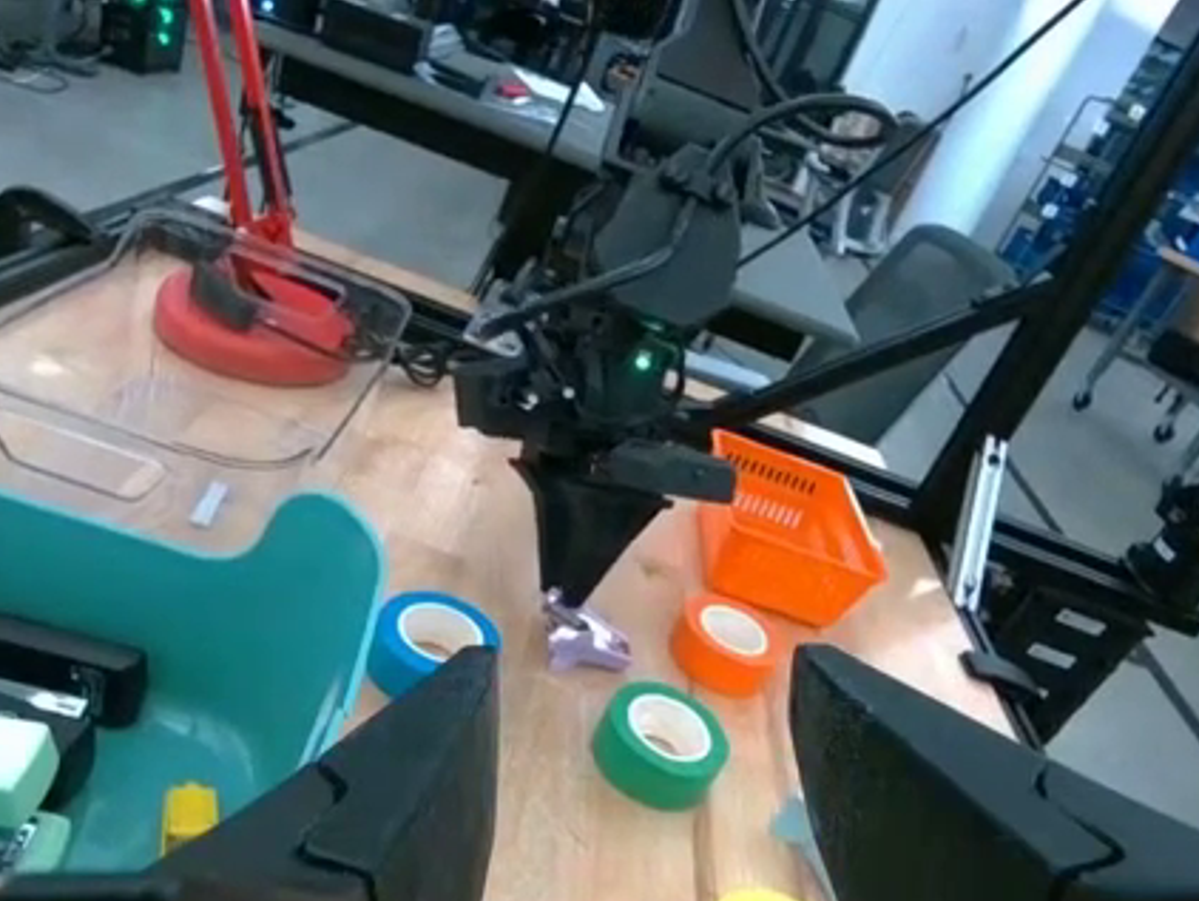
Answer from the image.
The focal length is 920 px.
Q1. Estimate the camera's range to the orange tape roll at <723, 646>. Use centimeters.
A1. around 52.0 cm

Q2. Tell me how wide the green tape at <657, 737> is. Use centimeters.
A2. around 5.8 cm

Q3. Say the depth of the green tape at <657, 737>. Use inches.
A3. around 17.2 in

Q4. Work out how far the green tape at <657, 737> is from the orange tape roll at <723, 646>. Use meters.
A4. around 0.099 m

